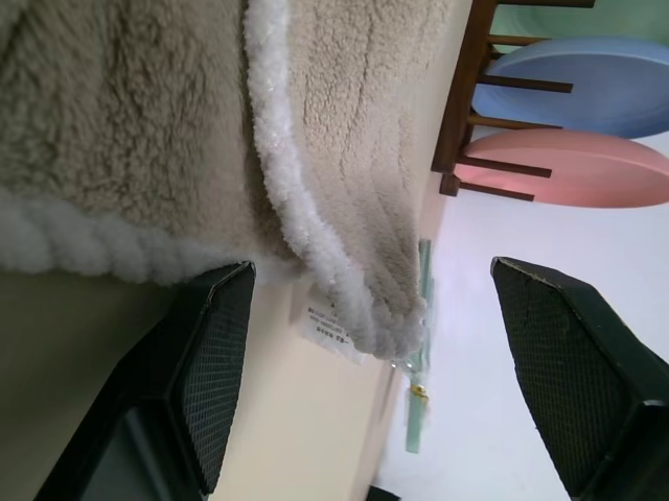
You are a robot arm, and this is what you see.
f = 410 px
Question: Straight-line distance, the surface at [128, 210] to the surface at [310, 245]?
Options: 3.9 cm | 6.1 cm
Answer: 3.9 cm

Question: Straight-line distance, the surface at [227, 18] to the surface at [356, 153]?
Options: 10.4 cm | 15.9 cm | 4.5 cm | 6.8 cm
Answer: 6.8 cm

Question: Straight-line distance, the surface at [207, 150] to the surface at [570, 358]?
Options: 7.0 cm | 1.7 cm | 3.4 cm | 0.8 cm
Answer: 7.0 cm

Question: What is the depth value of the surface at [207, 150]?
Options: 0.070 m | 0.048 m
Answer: 0.070 m

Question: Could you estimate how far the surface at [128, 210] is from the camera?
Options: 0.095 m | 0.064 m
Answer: 0.064 m

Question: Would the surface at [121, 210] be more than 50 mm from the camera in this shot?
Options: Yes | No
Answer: Yes

